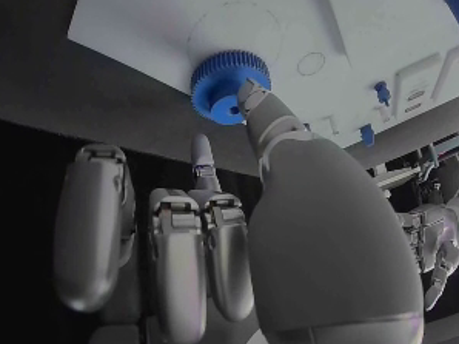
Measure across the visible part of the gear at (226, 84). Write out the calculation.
Actual size: about 5.1 cm
Opposite edges: (201, 115), (253, 54)
Apparent size = sqrt((253 - 201)^2 + (115 - 54)^2) = 80 px
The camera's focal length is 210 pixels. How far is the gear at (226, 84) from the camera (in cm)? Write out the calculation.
Distance from the camera = focal length * actual size / apparent size = 210 * 5.1 / 80 = 13.4 cm
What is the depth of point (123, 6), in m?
0.08
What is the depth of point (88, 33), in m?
0.08
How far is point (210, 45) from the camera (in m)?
0.12
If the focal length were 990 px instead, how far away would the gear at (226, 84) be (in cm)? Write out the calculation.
Distance from the camera = focal length * actual size / apparent size = 990 * 5.1 / 80 = 63.1 cm
